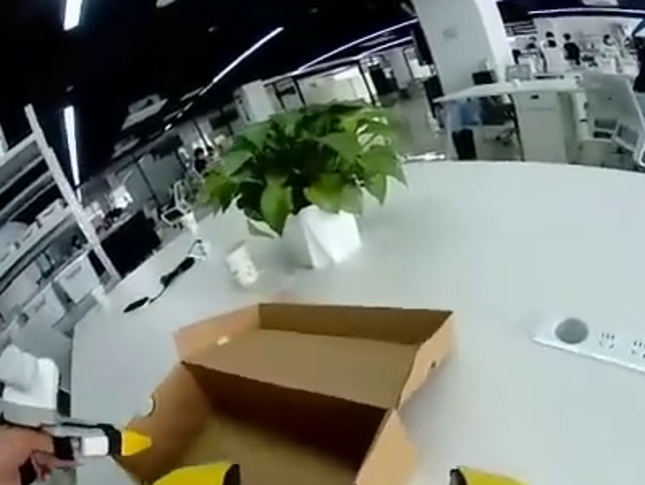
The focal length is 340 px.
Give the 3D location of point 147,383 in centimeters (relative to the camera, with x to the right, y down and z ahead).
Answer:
(-33.1, 24.6, 53.3)

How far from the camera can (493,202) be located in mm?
627

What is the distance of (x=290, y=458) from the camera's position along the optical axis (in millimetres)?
291

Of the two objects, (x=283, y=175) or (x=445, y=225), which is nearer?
(x=283, y=175)

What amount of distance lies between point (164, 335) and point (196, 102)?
599.5 centimetres

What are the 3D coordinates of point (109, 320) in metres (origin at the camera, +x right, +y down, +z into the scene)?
(-0.737, 0.230, 0.981)

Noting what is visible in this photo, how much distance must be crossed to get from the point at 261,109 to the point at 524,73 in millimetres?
4489

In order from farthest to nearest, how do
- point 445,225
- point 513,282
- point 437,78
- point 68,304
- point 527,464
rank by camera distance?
point 437,78
point 68,304
point 445,225
point 513,282
point 527,464

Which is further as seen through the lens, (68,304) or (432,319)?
(68,304)

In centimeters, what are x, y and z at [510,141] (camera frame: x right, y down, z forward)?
(225.1, -135.7, 363.8)

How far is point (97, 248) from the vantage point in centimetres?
169.7

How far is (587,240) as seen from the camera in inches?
16.23

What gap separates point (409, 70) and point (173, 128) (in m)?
4.23

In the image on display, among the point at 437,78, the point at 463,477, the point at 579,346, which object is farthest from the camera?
the point at 437,78

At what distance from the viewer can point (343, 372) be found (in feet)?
0.97

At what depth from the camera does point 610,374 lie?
0.22 m

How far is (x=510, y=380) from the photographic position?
0.914 feet

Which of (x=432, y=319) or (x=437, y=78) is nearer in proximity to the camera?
(x=432, y=319)

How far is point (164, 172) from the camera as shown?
554.2cm

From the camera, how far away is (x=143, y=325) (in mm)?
788

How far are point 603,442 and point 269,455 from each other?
0.33 metres

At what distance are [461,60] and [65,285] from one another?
5.65 m

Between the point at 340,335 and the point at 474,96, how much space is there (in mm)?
3419
